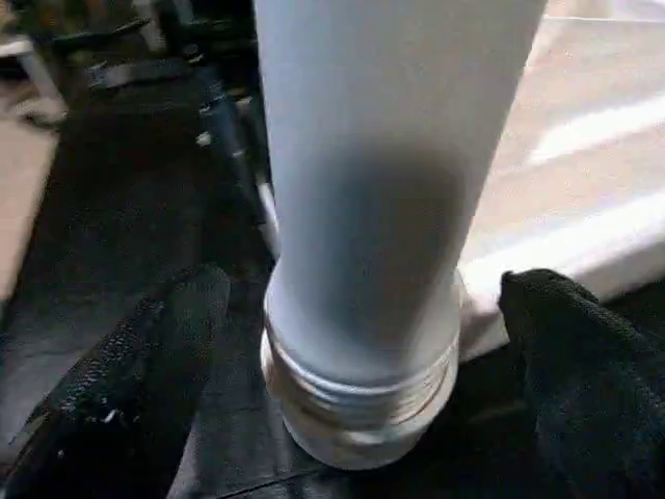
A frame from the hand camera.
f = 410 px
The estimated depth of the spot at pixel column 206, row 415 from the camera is 170 millimeters.
